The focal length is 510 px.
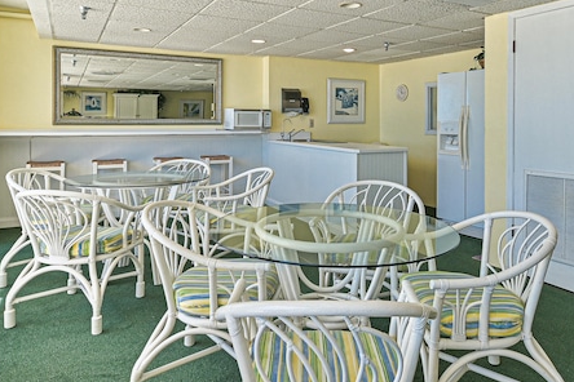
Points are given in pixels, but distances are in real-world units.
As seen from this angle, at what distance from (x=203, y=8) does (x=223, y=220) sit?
250 cm

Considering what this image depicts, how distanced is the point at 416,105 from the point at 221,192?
122 inches

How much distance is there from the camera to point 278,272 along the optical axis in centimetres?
220

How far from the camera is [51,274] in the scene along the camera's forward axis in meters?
4.13

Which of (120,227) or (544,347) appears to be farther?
(120,227)

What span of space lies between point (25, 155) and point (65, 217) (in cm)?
340

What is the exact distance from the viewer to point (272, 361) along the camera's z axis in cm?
141

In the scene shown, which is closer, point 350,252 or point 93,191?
point 350,252

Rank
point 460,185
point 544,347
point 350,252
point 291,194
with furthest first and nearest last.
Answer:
point 291,194
point 460,185
point 544,347
point 350,252

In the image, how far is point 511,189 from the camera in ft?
13.3

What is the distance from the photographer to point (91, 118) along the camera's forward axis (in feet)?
21.5

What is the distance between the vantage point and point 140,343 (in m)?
2.85

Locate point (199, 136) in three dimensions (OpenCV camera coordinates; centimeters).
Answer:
(-117, -74, 702)

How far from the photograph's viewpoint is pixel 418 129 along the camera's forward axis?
728 centimetres

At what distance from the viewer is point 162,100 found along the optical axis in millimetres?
6962

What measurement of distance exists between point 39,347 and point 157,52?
15.3 feet

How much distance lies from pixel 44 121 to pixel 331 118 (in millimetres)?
3873

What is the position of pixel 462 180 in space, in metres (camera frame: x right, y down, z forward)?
(1.93, -0.12, 5.53)

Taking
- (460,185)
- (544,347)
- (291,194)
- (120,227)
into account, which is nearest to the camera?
(544,347)

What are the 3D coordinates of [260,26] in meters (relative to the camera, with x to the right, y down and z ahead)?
(-0.25, -1.62, 5.09)

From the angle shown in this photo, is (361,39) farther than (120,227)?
Yes

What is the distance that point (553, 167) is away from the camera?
370 centimetres

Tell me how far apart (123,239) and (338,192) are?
4.50ft
